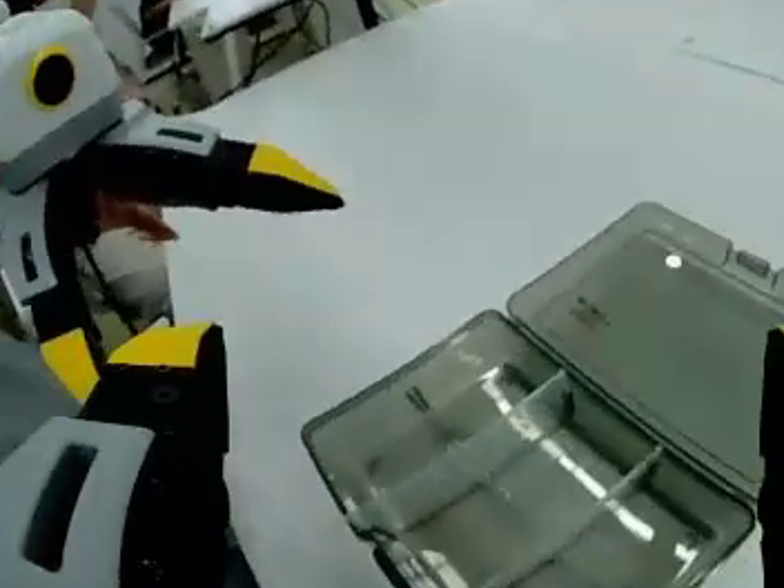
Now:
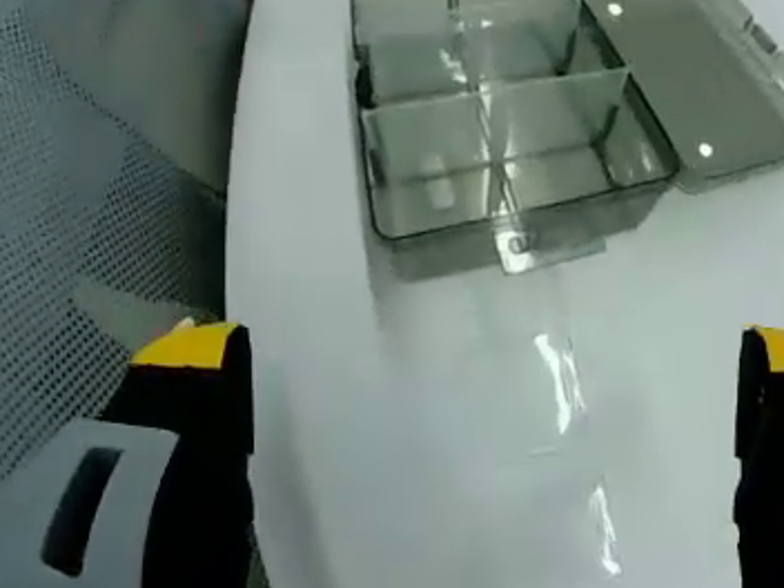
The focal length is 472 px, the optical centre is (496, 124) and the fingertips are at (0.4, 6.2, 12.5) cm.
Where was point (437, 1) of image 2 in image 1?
[403, 410]
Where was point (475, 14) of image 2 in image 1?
[451, 405]
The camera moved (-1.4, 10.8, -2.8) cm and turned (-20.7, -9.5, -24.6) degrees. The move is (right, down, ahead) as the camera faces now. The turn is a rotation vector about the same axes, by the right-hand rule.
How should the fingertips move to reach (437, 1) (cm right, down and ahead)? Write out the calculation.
In image 1: (403, 410)
Lens distortion: too large to triangulate
Depth ≈ 26.6 cm
Right of the camera ≈ -3.4 cm
Down from the camera ≈ -7.2 cm
From the fingertips = (right, down, depth) - fingertips = (-3.4, -7.2, 26.6) - (0.4, 6.2, 12.5) = (-3.8, -13.4, 14.1) cm
Is that point where the fingertips would close? no
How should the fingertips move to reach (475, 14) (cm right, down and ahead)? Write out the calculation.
In image 1: (451, 405)
Lens distortion: too large to triangulate
Depth ≈ 28.2 cm
Right of the camera = (x - centre x) · depth / focal length = (475 - 496) · 28.2 / 472 = -1.3 cm
Down from the camera = (y - centre y) · depth / focal length = (14 - 124) · 28.2 / 472 = -6.6 cm
From the fingertips = (right, down, depth) - fingertips = (-1.3, -6.6, 28.2) - (0.4, 6.2, 12.5) = (-1.7, -12.8, 15.7) cm
Is that point where the fingertips would close? no
